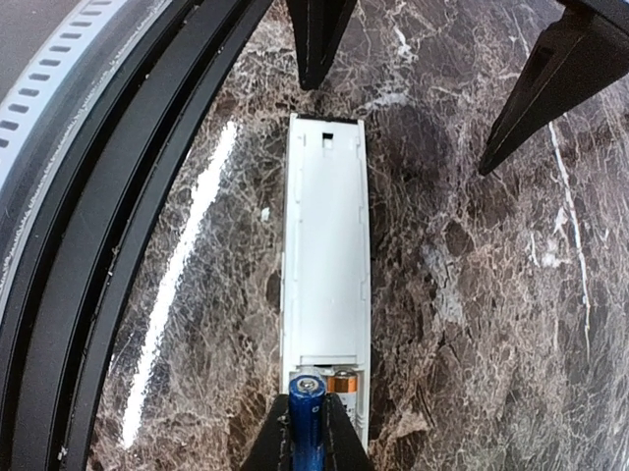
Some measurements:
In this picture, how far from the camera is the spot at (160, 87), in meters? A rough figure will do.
Roughly 0.14 m.
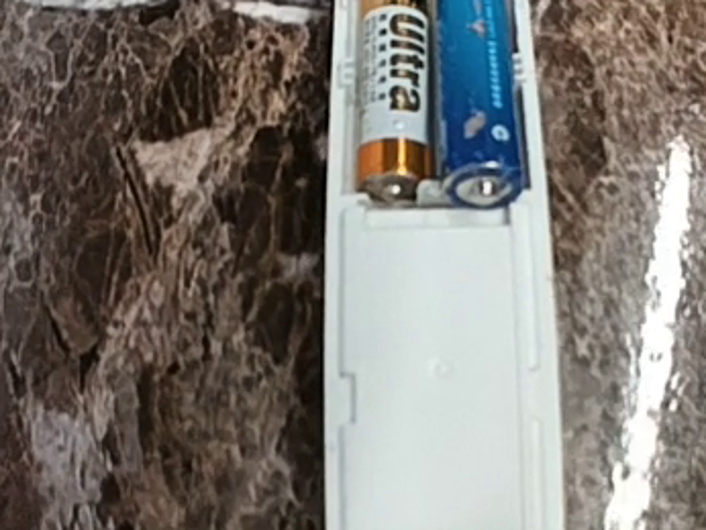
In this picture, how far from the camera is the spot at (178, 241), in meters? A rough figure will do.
Roughly 0.12 m.
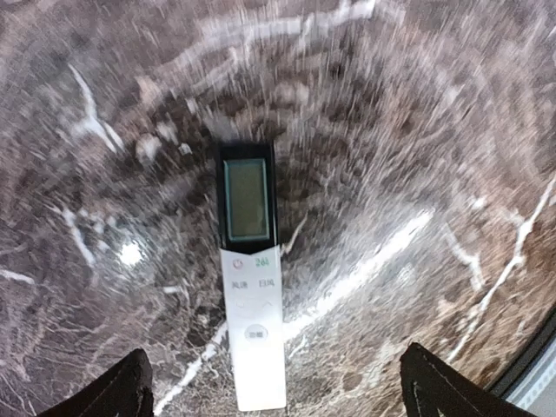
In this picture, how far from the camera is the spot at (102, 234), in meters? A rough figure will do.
Roughly 0.16 m.
